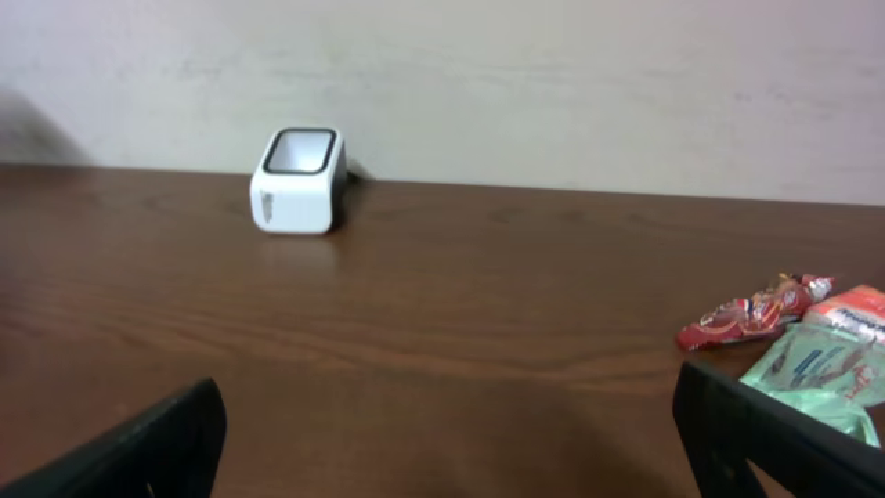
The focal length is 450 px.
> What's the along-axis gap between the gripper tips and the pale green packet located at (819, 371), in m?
In the pointing direction, the distance still to close between the jaws and the pale green packet located at (819, 371) is 0.15 m.
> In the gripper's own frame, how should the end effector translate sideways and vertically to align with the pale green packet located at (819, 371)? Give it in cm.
The alignment correction needed for the pale green packet located at (819, 371) in the gripper's own frame is 24 cm right and 12 cm down.
